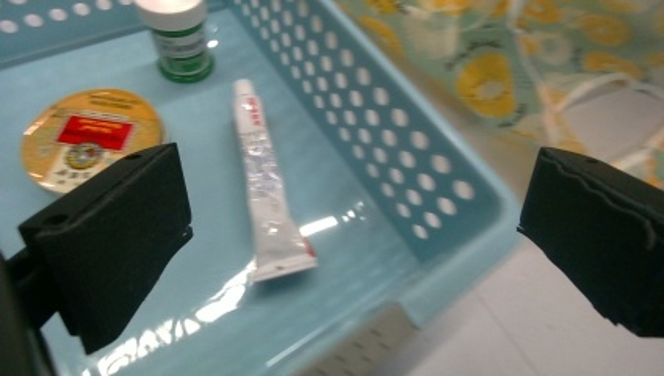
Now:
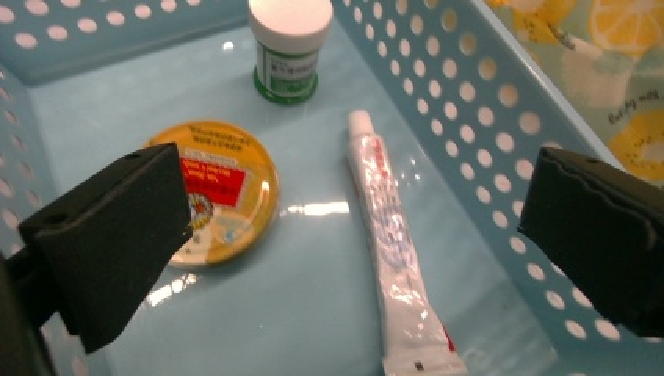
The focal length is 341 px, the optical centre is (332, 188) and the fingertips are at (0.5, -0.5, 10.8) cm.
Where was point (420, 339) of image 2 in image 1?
[282, 247]
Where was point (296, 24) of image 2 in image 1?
[172, 6]
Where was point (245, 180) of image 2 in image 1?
[132, 130]
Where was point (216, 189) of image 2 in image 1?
[107, 139]
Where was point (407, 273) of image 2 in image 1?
[273, 196]
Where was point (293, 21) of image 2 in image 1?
[169, 4]
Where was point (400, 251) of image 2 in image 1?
[266, 180]
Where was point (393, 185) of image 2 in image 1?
[265, 130]
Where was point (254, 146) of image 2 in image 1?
[143, 106]
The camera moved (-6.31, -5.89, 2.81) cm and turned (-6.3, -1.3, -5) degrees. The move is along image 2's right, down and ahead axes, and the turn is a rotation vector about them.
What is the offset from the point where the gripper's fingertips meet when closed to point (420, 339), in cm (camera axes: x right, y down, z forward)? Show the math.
Match in image 1: (282, 247)
Lens distortion: small
Corrected for the turn = (282, 247) rotated by (6.3, 1.3, 5) degrees = (287, 205)
Parallax in y = 205 − 339 = -134 px
Pixels from centre = 205 − 188 = 17 px
Depth = (focal length × move down − pixels from centre × move ahead) / parallax = (341 × (-5.89) − 17 × 2.81) / (-134) = (-2008.49 − 47.77) / (-134) = -2056.26 / (-134) = 15.3 cm
Right of the camera = (x − centre x) × depth / focal length = (420 − 332) × 15.3 / 341 = 3.9 cm
Down from the camera = (y − centre y) × depth / focal length = (339 − 188) × 15.3 / 341 = 6.8 cm
From the fingertips = (right, down, depth) − fingertips = (3.9, 6.8, 15.3) − (0.5, -0.5, 10.8) = (3.4, 7.3, 4.5) cm
Would closing now pinch that exact spot? no
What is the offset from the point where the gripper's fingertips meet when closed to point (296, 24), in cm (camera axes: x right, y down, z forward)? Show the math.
Match in image 1: (172, 6)
Lens distortion: small
Corrected for the turn = (172, 6) rotated by (6.3, 1.3, 5) degrees = (189, -57)
Parallax in x = 189 − 296 = -107 px
Pixels from centre = 189 − 332 = -143 px
Depth = (focal length × move right − pixels from centre × move ahead) / parallax = (341 × (-6.31) − (-143) × 2.81) / (-107) = (-2151.71 − (-401.83)) / (-107) = -1749.88 / (-107) = 16.4 cm
Right of the camera = (x − centre x) × depth / focal length = (296 − 332) × 16.4 / 341 = -1.7 cm
Down from the camera = (y − centre y) × depth / focal length = (24 − 188) × 16.4 / 341 = -7.9 cm
From the fingertips = (right, down, depth) − fingertips = (-1.7, -7.9, 16.4) − (0.5, -0.5, 10.8) = (-2.2, -7.4, 5.6) cm
Would closing now pinch that exact spot? no
